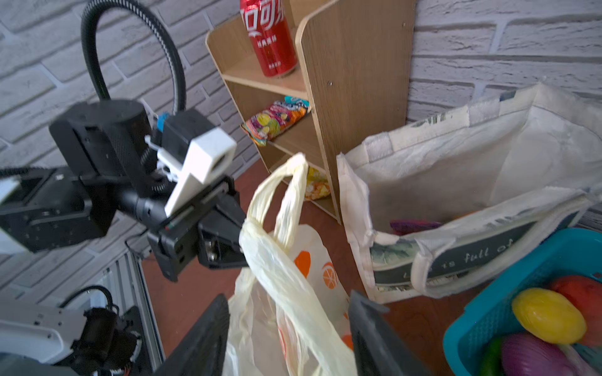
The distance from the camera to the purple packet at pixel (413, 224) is 32 centimetres.
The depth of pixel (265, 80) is 38 centimetres.
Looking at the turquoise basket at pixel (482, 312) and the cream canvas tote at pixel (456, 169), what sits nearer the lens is the turquoise basket.
